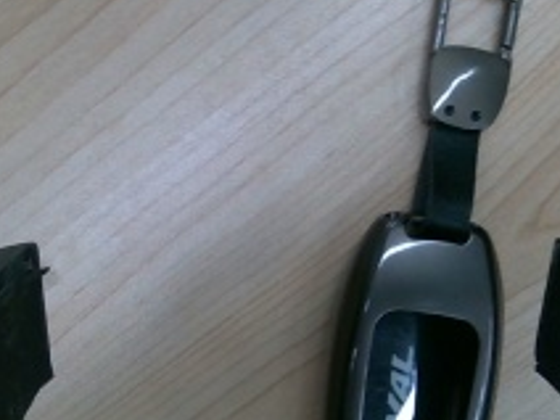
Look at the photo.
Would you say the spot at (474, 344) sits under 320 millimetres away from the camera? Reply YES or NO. YES
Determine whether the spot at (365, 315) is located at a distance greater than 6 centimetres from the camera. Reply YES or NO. YES
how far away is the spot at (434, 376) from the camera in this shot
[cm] approximately 14.0 centimetres
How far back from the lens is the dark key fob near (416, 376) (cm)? approximately 14.0 centimetres
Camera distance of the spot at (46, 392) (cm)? approximately 15.6 centimetres
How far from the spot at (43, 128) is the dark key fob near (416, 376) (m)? approximately 0.120 metres
